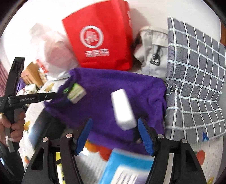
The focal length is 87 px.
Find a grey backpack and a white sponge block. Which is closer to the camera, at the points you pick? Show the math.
Grey backpack: pixel (154, 56), depth ≈ 22.9 cm
White sponge block: pixel (123, 109), depth ≈ 16.3 cm
Depths: 16.3 < 22.9
Answer: white sponge block
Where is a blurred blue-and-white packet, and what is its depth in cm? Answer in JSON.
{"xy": [127, 167], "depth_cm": 9.6}
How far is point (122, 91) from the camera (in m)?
0.19
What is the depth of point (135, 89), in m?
0.25
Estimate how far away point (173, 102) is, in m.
0.16
